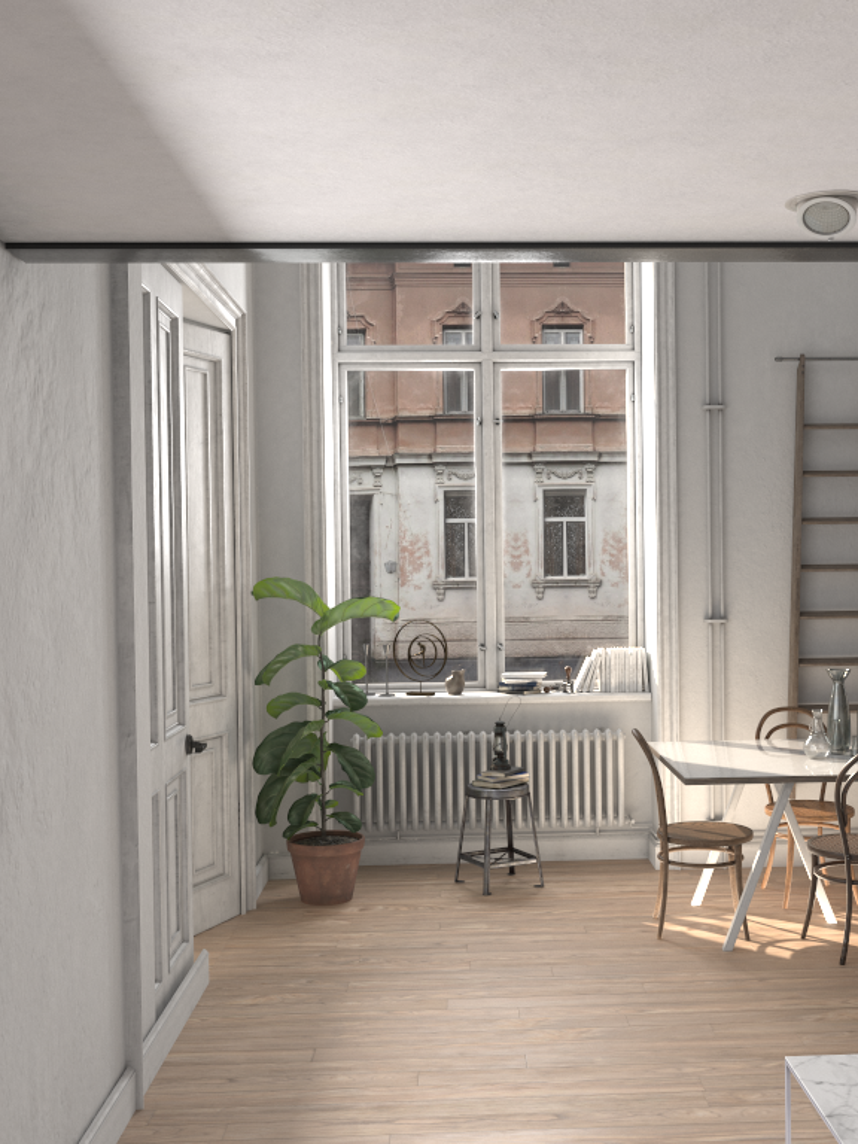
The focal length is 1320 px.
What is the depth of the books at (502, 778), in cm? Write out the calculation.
Opposite edges: (475, 779), (528, 779)
Actual size ~ 28.3 cm
Size in the image = 528 - 475 = 53 px
Depth = focal length * actual size / size in the image = 1320 * 28.3 / 53 = 704.8 cm
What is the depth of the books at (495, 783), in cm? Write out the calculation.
Opposite edges: (469, 784), (529, 778)
Actual size ~ 31.7 cm
Size in the image = sqrt((529 - 469)**2 + (784 - 778)**2) = 60 px
Depth = focal length * actual size / size in the image = 1320 * 31.7 / 60 = 697.4 cm
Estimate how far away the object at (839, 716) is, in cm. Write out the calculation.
Opposite edges: (838, 668), (840, 754)
Actual size ~ 40.8 cm
Size in the image = sqrt((840 - 838)**2 + (754 - 668)**2) = 86 px
Depth = focal length * actual size / size in the image = 1320 * 40.8 / 86 = 626.2 cm
